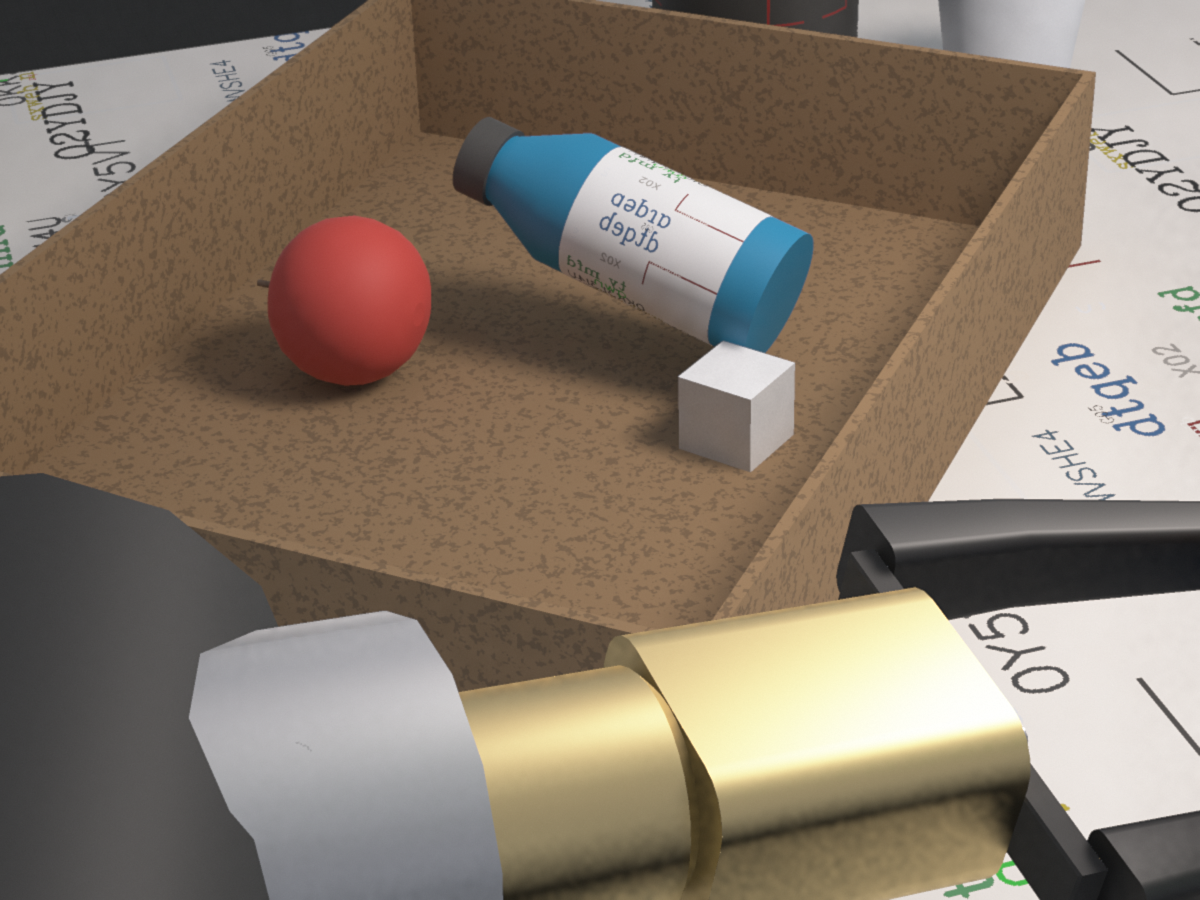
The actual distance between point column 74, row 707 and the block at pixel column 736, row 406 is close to 20 inches.
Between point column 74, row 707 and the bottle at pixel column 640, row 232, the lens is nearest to point column 74, row 707.
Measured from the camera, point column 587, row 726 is 16 inches away.
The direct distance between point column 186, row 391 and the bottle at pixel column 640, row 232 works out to 7 inches.
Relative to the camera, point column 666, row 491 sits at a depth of 33 inches.
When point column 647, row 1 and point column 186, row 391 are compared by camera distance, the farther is point column 647, row 1.
